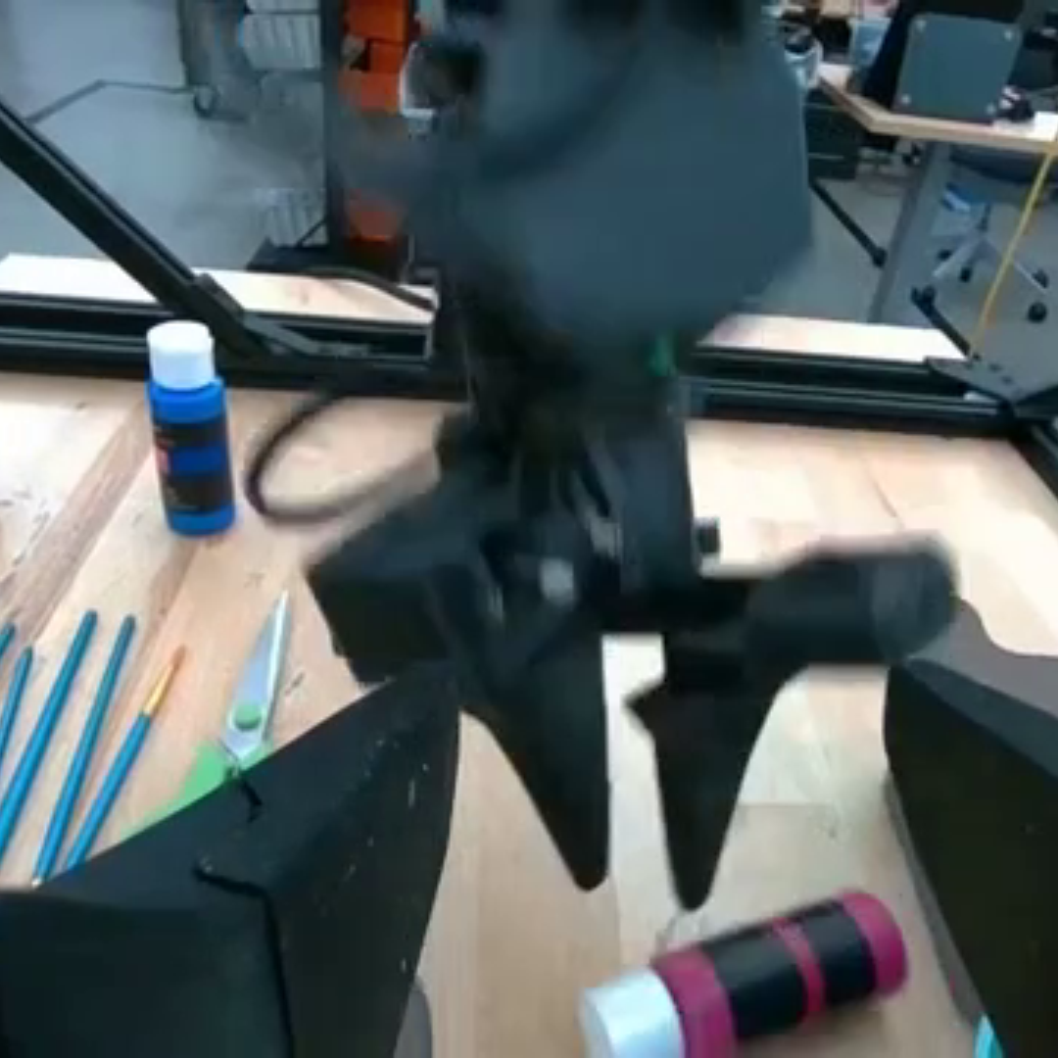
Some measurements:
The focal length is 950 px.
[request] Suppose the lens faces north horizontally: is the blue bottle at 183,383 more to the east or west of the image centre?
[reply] West.
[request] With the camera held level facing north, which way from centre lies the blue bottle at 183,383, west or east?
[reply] West.
